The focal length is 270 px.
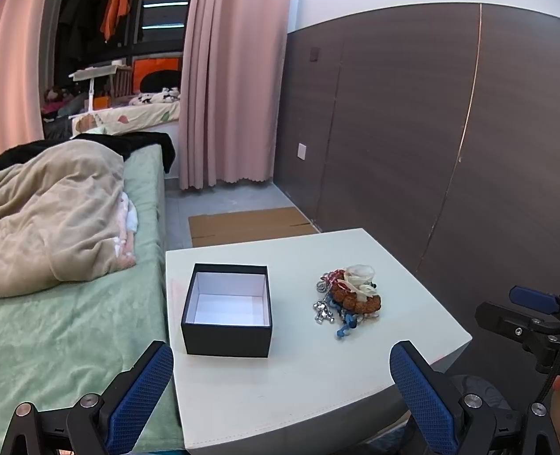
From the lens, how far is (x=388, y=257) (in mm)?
536

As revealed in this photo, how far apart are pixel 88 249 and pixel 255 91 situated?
62.10 inches

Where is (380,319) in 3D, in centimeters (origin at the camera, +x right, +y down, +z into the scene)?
(15.7, 13.9, 38.3)

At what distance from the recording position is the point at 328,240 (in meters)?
0.575

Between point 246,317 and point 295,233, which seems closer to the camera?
point 246,317

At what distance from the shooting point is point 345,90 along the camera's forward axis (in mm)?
1165

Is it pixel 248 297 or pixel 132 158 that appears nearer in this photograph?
pixel 248 297

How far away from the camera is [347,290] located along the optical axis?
38.5 cm

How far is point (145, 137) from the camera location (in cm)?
125.0

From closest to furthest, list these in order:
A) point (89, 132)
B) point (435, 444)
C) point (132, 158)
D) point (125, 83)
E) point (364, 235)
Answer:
point (435, 444) < point (364, 235) < point (132, 158) < point (89, 132) < point (125, 83)

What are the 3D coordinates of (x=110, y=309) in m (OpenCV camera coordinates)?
(-0.263, 0.118, 0.345)

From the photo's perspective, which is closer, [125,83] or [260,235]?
[260,235]

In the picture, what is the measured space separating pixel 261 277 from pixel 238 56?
5.334ft

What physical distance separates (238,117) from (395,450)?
190.7 centimetres

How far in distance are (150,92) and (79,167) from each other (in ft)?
4.578

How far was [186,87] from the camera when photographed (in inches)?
57.02

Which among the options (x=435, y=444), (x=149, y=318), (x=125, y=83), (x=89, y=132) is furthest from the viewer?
(x=125, y=83)

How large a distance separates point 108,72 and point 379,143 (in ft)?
5.755

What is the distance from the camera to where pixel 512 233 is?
52.6cm

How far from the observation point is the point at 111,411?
0.056 meters

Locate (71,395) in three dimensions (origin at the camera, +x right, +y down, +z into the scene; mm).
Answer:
(-256, 191, 206)

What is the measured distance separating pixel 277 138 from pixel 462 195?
4.957 ft

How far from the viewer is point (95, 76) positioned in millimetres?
1330
